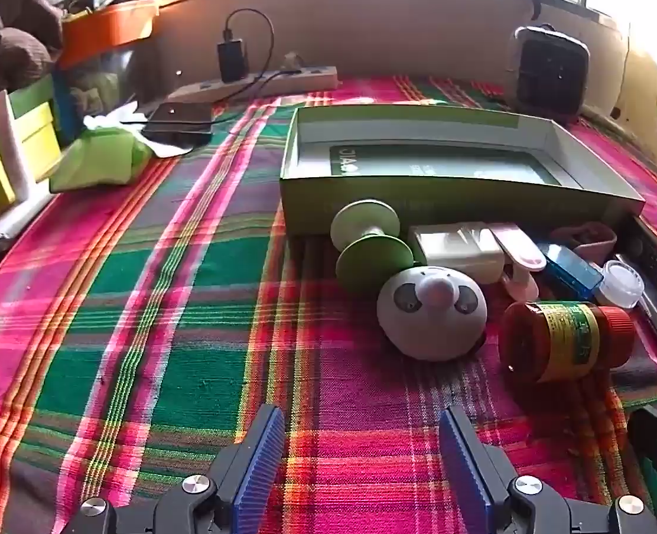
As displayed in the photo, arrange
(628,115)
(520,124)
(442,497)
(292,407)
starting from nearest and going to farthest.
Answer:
(442,497)
(292,407)
(520,124)
(628,115)

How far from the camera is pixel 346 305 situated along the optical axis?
161 millimetres

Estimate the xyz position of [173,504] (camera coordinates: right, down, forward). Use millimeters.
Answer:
(-35, 49, 61)

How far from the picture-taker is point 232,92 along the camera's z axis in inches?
18.78

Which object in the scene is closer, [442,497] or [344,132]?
[442,497]

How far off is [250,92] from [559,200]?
0.442 m

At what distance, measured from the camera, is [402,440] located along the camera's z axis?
0.367ft

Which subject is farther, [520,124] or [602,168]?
[520,124]

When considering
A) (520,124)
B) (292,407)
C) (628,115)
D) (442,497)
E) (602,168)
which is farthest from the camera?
(628,115)

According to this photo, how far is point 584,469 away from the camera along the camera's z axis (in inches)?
3.62

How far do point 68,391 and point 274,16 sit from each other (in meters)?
0.657

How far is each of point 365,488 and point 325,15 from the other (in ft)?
2.240

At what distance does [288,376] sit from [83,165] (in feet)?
0.916

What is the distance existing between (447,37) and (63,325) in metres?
0.676

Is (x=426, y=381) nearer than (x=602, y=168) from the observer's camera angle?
Yes

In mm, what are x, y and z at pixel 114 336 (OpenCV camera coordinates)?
(-108, 30, 157)

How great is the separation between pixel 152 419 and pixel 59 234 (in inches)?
8.49

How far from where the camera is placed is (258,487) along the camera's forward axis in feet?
0.261

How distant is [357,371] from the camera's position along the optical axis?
0.134 m

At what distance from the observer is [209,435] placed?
118 millimetres

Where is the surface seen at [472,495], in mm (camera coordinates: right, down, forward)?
(34, 53, 69)

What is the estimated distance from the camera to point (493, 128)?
0.964ft

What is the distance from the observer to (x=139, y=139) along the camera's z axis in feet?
0.891
